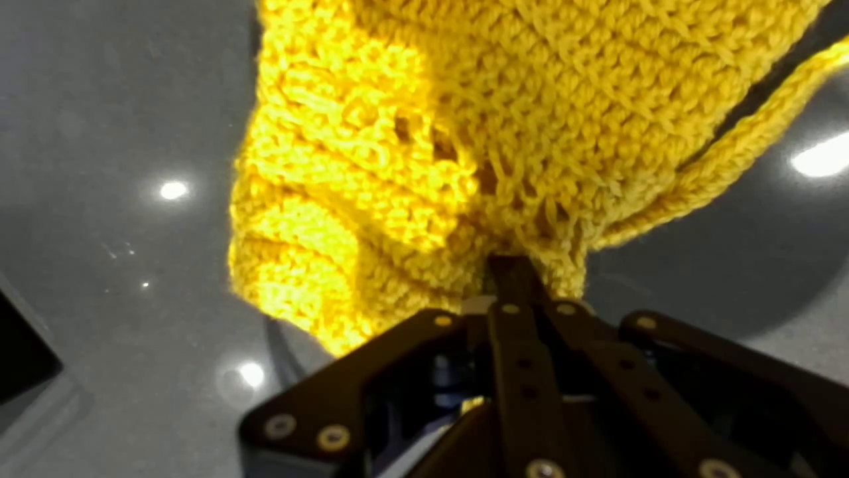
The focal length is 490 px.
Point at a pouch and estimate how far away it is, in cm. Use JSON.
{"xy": [584, 87], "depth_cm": 15.2}
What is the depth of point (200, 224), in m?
0.224
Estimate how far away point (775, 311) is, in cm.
17.7
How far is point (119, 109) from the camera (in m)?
0.219
